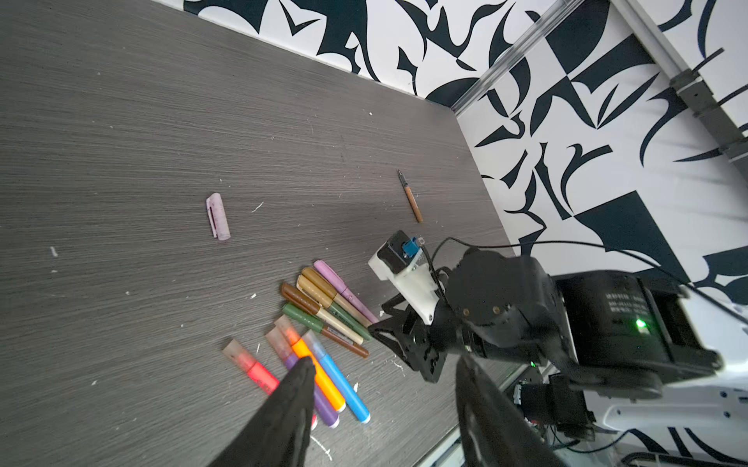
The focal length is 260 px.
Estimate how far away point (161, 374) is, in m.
0.255
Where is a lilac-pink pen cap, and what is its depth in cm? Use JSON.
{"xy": [216, 215], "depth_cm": 32.8}
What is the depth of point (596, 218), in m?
0.667
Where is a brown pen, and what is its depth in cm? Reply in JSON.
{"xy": [411, 200], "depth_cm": 56.8}
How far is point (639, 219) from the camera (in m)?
0.605
